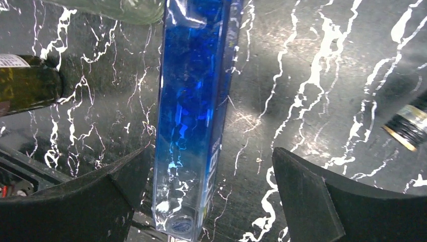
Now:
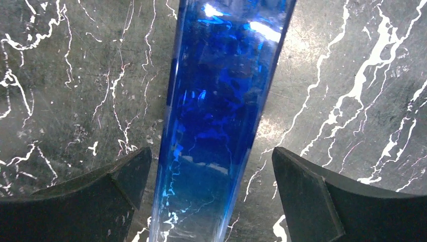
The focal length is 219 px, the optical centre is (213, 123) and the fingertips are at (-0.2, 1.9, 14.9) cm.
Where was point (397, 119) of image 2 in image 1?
[356, 101]
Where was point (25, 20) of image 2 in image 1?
[93, 45]
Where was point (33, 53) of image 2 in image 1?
[96, 64]
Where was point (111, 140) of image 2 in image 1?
[138, 122]
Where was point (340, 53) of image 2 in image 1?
[295, 48]
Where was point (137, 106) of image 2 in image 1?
[154, 96]
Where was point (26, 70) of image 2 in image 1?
[91, 75]
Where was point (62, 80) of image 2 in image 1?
[110, 80]
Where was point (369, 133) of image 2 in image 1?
[334, 115]
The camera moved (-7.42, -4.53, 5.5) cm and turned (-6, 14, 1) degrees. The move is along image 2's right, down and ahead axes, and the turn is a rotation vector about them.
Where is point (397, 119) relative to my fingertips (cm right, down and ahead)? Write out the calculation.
In image 1: (356, 101)
Lens distortion: small
Without the rotation = (356, 101) rotated by (6, -14, -1) degrees = (290, 79)
Parallax in x = 290 - 397 = -107 px
Pixels from centre = 290 - 213 = 77 px
Depth = (focal length * move right - pixels from centre * move ahead) / parallax = (219 * (-7.42) - 77 * 5.5) / (-107) = (-1624.98 - 423.5) / (-107) = -2048.48 / (-107) = 19.1 cm
Right of the camera ≈ 16.3 cm
Down from the camera ≈ -0.4 cm
From the fingertips = (right, down, depth) - fingertips = (16.3, -0.4, 19.1) - (-0.2, 1.9, 14.9) = (16.5, -2.3, 4.2) cm
Between the fingers? no
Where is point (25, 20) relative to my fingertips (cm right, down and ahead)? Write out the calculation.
In image 1: (93, 45)
Lens distortion: small
Without the rotation = (93, 45) rotated by (6, -14, -1) degrees = (-1, 2)
Parallax in x = -1 - 25 = -26 px
Pixels from centre = -1 - 213 = -214 px
Depth = (focal length * move right - pixels from centre * move ahead) / parallax = (219 * (-7.42) - (-214) * 5.5) / (-26) = (-1624.98 - (-1177)) / (-26) = -447.98 / (-26) = 17.2 cm
Right of the camera ≈ -15.0 cm
Down from the camera ≈ -8.1 cm
From the fingertips = (right, down, depth) - fingertips = (-15.0, -8.1, 17.2) - (-0.2, 1.9, 14.9) = (-14.8, -10.0, 2.3) cm
Between the fingers? no
